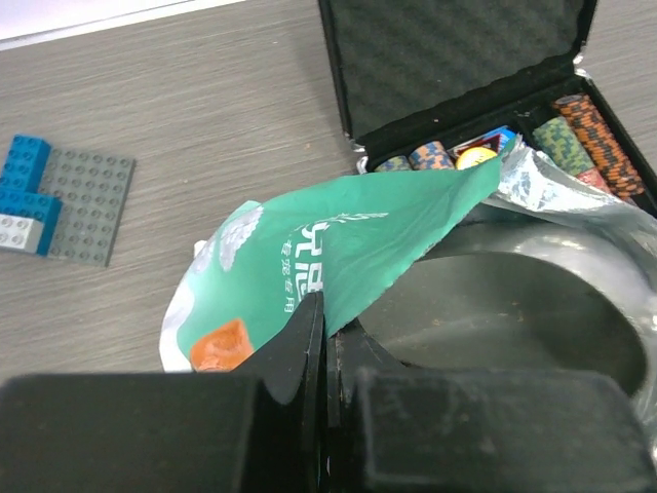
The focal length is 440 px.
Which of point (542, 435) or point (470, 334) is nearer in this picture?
point (542, 435)

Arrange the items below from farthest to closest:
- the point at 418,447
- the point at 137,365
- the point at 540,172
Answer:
the point at 137,365 → the point at 540,172 → the point at 418,447

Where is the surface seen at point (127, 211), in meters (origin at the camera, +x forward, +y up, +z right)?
(0.502, 0.040, -0.227)

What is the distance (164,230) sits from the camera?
0.497 meters

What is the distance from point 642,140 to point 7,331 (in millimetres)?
761

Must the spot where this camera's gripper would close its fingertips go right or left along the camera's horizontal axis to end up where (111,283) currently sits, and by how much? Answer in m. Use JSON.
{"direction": "left", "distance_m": 0.234}

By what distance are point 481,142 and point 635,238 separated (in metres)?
0.386

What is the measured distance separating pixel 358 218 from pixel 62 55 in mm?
561

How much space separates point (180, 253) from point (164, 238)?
0.025 metres

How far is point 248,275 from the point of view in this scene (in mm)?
179

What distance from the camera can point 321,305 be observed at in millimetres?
129

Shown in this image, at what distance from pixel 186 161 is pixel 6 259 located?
0.222m

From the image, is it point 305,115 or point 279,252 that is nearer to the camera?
point 279,252

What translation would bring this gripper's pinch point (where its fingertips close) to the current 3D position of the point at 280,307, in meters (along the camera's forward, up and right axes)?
(0.017, -0.004, -0.016)

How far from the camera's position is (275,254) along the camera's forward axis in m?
0.173

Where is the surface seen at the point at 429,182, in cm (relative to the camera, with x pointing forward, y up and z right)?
(16.1, 2.3, 3.7)

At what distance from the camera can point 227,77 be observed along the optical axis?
0.545m

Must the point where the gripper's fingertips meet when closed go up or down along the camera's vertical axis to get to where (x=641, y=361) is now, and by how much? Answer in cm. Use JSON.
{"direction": "down", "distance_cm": 1.9}

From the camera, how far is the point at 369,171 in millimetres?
482

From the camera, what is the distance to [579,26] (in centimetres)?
49.1

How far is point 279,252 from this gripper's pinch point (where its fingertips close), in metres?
0.033

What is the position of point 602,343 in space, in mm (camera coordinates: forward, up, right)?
(152, -34, 95)

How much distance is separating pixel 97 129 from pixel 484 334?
0.514 metres

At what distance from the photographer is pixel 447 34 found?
0.439 metres

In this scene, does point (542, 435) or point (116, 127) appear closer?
point (542, 435)

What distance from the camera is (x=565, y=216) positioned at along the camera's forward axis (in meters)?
0.147

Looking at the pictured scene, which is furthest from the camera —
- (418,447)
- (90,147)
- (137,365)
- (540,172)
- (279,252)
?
(90,147)
